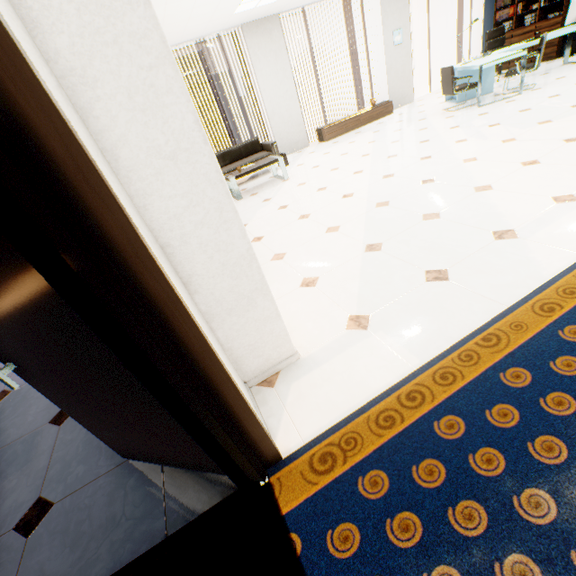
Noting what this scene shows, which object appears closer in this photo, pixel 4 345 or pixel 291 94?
pixel 4 345

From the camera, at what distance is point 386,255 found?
2678 millimetres

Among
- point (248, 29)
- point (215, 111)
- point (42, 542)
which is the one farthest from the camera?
point (215, 111)

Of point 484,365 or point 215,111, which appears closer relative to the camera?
point 484,365

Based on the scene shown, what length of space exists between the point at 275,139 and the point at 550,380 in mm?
8257

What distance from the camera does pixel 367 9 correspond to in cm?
808

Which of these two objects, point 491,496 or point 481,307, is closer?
point 491,496

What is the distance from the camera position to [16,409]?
2.47 meters

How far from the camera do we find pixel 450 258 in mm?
2357

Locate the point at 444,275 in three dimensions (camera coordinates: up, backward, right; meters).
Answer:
(0.09, -2.21, 1.20)

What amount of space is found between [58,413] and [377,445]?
2421 mm

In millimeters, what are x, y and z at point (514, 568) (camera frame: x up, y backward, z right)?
(-927, -952, 748)

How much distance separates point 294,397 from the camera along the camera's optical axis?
1.74 meters

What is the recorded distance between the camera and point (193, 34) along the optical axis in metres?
6.13

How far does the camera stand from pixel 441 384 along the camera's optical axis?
1.52 meters

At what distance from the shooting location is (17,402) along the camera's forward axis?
2.54 m

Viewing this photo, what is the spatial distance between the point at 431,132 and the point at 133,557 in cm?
704

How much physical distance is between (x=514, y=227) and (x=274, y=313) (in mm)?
2225

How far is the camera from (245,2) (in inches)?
210

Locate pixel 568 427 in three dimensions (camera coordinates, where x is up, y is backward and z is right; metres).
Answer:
(-0.59, -1.21, 1.18)

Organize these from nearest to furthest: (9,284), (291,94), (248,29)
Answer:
(9,284) → (248,29) → (291,94)

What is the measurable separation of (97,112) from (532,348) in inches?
89.2

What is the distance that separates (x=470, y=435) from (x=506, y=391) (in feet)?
1.01
